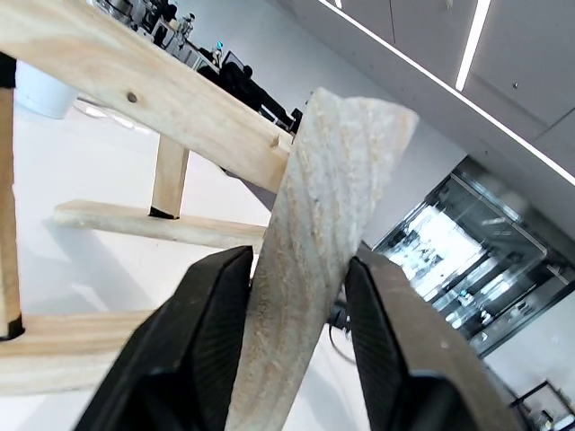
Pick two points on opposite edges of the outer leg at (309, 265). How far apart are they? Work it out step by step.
True span ≈ 2.7 cm
Edge pixels: (263, 245), (342, 280)
Apparent span = √((342 − 263)² + (280 − 245)²) = 86 px
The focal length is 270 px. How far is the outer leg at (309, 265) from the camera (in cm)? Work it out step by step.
Depth = focal length × true span / apparent span = 270 × 2.7 / 86 = 8.5 cm
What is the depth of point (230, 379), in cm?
7.4
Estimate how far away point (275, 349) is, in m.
0.09
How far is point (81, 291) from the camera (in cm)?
24.1
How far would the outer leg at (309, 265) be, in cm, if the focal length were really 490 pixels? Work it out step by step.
Depth = focal length × true span / apparent span = 490 × 2.7 / 86 = 15.4 cm
